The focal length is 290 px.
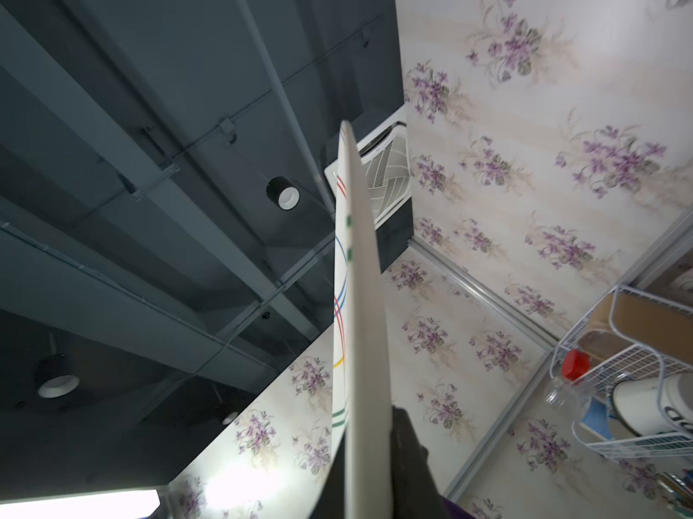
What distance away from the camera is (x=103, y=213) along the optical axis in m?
2.094

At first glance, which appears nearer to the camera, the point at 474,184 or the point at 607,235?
the point at 607,235

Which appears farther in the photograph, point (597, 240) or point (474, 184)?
point (474, 184)

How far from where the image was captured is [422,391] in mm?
832

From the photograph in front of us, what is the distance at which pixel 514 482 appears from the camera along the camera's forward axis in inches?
26.83

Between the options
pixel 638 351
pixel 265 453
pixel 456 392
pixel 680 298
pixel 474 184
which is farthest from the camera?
pixel 265 453

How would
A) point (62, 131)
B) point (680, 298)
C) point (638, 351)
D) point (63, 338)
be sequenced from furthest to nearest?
point (63, 338) → point (62, 131) → point (680, 298) → point (638, 351)

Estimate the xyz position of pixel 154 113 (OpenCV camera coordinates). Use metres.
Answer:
(-1.240, -0.893, 2.026)

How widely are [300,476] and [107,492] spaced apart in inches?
17.24

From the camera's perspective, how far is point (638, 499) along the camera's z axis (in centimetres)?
60.1

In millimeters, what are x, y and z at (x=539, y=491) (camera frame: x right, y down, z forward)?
(465, 522, 660)

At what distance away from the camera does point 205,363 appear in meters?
2.748

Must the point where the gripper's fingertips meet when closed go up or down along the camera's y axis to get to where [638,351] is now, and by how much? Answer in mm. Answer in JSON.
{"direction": "down", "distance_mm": 83}

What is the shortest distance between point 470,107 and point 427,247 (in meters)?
0.531

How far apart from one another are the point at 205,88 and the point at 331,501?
2.549m

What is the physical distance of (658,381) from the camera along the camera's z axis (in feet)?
1.202

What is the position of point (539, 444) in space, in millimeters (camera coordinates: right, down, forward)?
(494, 441, 700)

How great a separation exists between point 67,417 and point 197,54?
8.862 ft

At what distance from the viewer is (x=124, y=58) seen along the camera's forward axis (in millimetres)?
1826

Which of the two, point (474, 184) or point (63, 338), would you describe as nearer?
point (474, 184)

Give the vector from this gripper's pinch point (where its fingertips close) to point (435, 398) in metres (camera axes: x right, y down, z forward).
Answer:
(0.249, 0.321, 0.720)

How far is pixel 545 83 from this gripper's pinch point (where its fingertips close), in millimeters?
530

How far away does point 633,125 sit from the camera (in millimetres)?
356

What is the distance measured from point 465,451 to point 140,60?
8.123ft

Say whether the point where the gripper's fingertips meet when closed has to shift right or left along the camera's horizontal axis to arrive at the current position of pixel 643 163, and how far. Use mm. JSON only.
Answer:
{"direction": "right", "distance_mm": 411}

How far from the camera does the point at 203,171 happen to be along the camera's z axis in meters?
2.371

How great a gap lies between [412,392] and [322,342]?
0.325 meters
